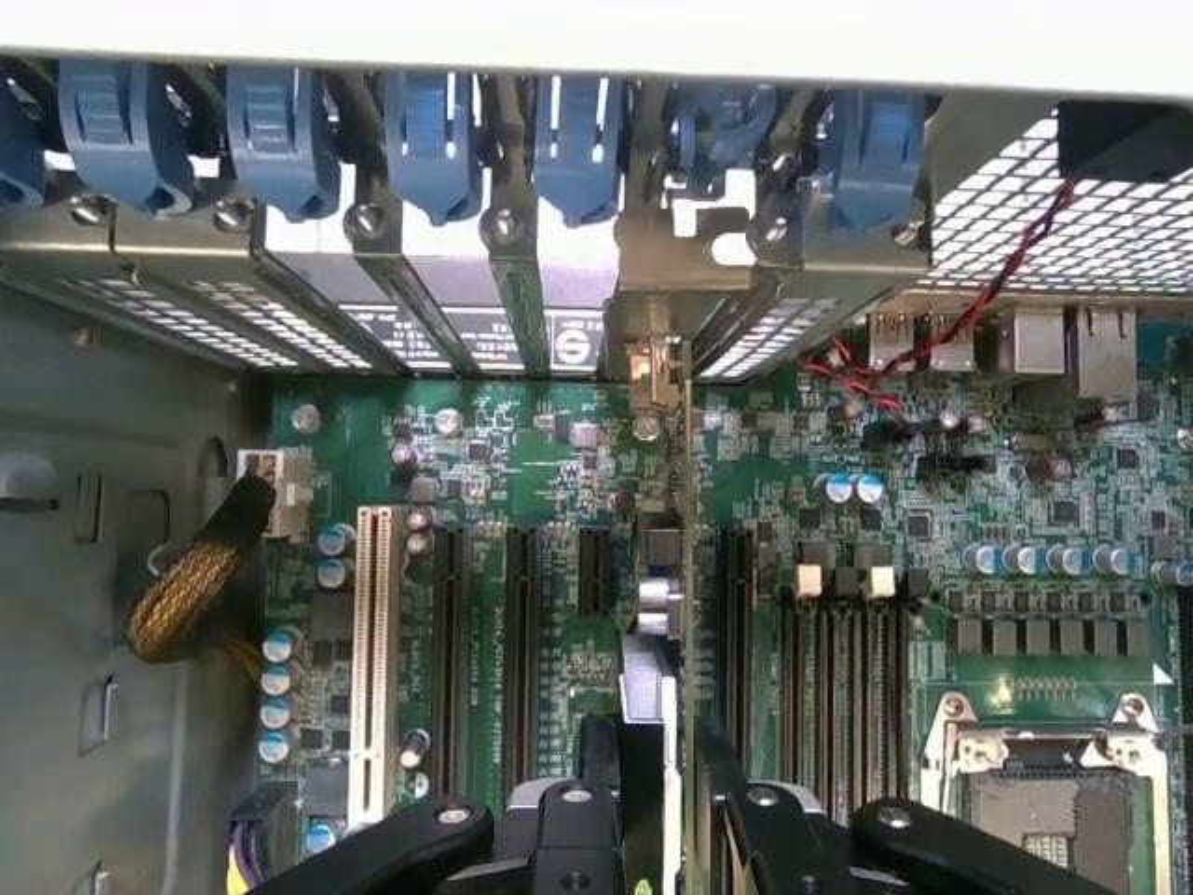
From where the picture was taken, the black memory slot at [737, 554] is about 213 millimetres away.
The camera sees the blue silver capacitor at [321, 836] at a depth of 201 millimetres.
